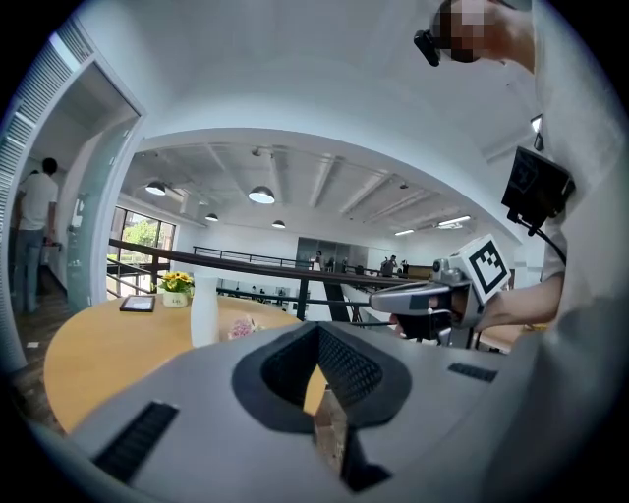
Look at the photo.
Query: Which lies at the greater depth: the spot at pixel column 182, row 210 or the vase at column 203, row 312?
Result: the spot at pixel column 182, row 210
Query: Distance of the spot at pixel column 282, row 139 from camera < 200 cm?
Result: yes
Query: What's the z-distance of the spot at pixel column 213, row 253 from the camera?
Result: about 554.2 cm
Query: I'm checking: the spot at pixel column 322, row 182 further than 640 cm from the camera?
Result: no
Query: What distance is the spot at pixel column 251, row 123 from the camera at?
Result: about 97.0 cm
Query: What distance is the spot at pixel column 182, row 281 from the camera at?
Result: about 52.9 cm
